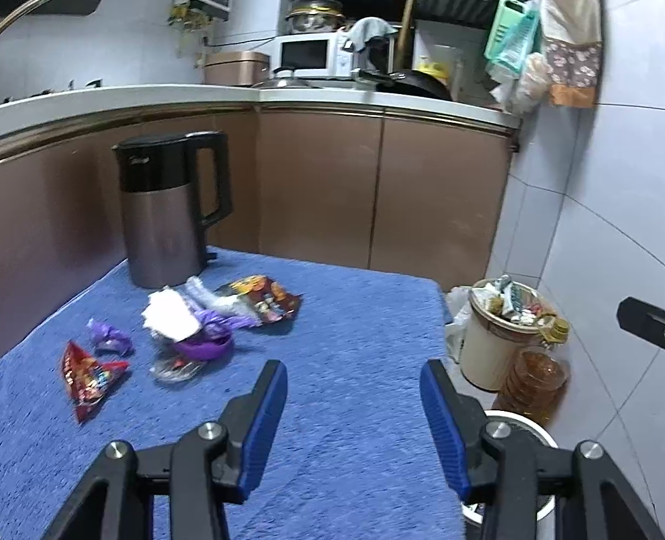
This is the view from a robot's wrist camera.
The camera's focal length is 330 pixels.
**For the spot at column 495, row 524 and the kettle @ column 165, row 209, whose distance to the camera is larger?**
The kettle @ column 165, row 209.

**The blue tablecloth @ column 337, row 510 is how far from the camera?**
About 21.0 cm.

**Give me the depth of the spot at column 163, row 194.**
About 45.4 cm.

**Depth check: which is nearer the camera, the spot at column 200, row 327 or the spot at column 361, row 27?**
The spot at column 200, row 327.

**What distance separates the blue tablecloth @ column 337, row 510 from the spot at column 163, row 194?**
About 47.2 cm.

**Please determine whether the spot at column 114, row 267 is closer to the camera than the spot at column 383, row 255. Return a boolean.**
True

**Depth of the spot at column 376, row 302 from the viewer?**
About 49.3 cm.

